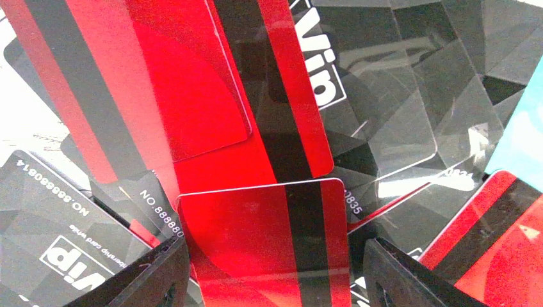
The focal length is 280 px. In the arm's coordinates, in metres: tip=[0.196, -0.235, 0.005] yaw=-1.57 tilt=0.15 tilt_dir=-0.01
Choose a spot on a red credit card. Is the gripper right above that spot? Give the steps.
Red credit card: at (266, 231)
Going straight down, the gripper lands at: (278, 252)
Gap right in the image ≈ -0.003 m
Gap up in the image ≈ 0.010 m
Image right, in the arm's axes = (cos(yaw), sin(yaw)) = (cos(-1.57), sin(-1.57)) = (0.001, -1.000)
Image up, in the arm's axes = (-sin(yaw), cos(yaw)) = (1.000, 0.001)
Move = gap right × image right + gap up × image up = -0.003 × (0.001, -1.000) + 0.010 × (1.000, 0.001) = (0.010, 0.003) m
New position = tip + move = (0.196, -0.235) + (0.010, 0.003) = (0.206, -0.232) m
Length of the move = √(0.010² + 0.003²) = 0.010 m
Lined up (within 0.02 m)? 0.010 < 0.02, so yes
